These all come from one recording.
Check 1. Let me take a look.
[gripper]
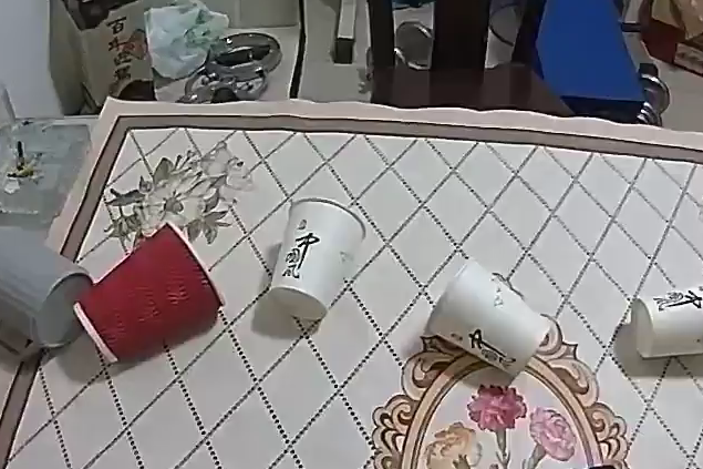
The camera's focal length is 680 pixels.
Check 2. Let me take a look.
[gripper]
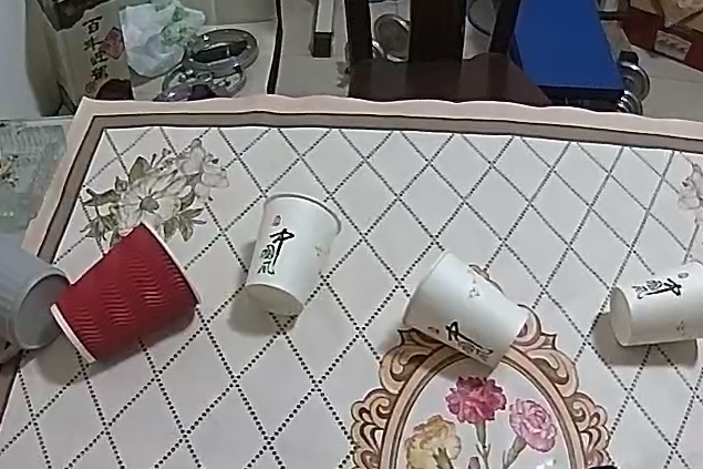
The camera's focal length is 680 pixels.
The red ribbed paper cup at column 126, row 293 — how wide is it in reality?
About 11.2 centimetres.
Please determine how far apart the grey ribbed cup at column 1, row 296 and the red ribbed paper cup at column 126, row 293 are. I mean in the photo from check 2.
About 11.1 centimetres.
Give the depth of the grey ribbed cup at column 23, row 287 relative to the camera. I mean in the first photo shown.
About 55.2 centimetres.
